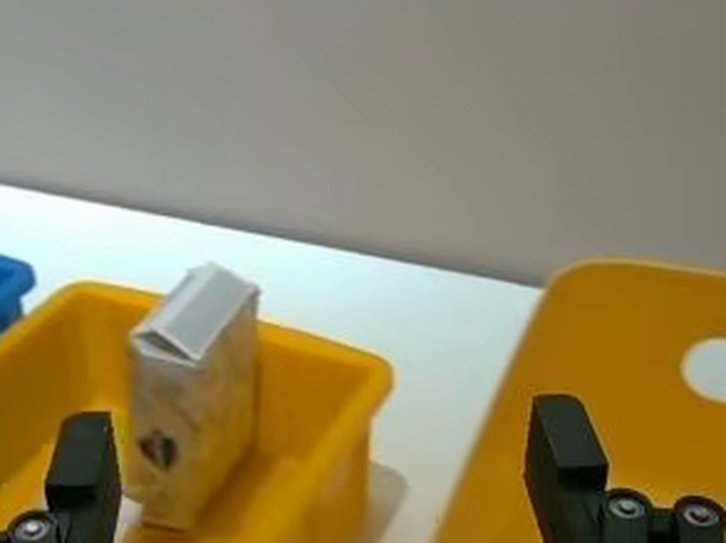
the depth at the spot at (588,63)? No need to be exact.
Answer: 556 millimetres
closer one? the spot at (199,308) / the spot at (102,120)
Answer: the spot at (199,308)
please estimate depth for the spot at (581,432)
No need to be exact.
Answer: 176 millimetres
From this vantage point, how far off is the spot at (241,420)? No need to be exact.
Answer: 444 millimetres
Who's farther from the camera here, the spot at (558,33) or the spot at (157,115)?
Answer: the spot at (157,115)
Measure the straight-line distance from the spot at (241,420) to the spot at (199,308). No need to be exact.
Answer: 73 millimetres
